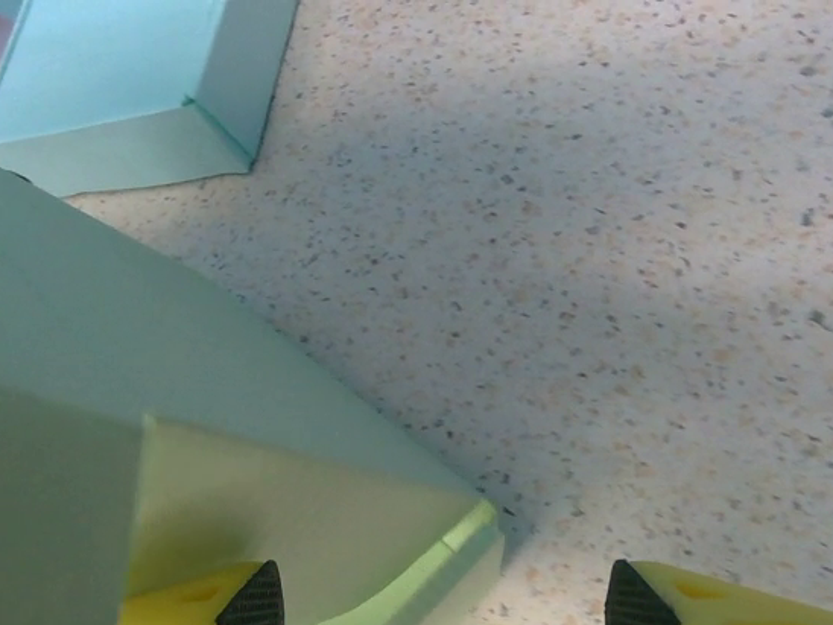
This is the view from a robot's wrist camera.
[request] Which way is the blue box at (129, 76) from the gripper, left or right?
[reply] left
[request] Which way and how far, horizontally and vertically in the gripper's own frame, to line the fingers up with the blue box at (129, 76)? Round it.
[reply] left by 14 cm, up by 7 cm
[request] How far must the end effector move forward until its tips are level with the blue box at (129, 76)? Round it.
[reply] about 22 cm
